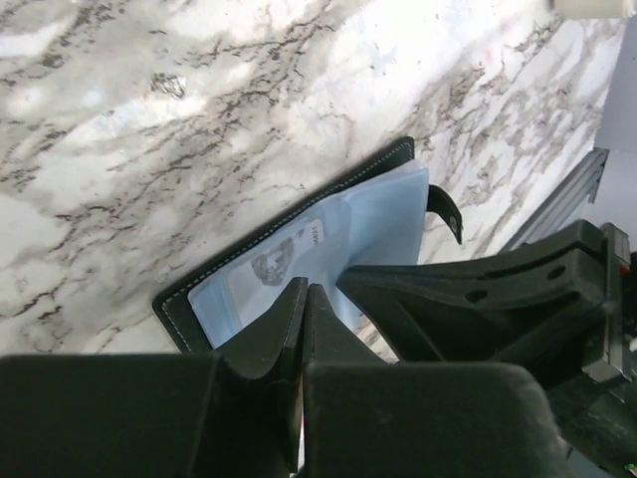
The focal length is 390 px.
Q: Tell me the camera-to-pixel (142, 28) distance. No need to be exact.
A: About 4 inches from the camera.
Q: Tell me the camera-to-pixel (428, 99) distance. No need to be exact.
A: About 9 inches from the camera.
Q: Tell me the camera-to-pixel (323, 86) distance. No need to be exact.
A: About 7 inches from the camera.
